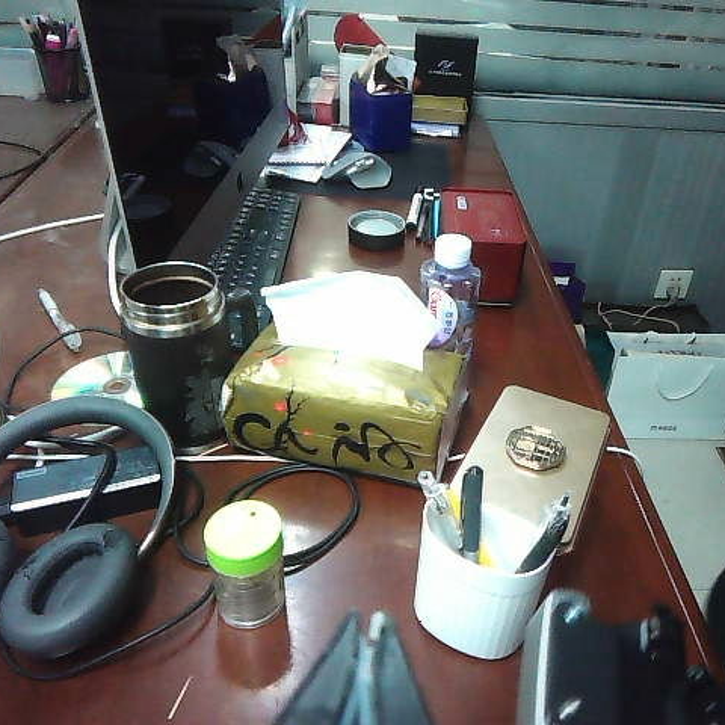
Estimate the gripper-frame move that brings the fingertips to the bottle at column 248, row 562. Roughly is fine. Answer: left 4 inches, down 10 inches and forward 10 inches
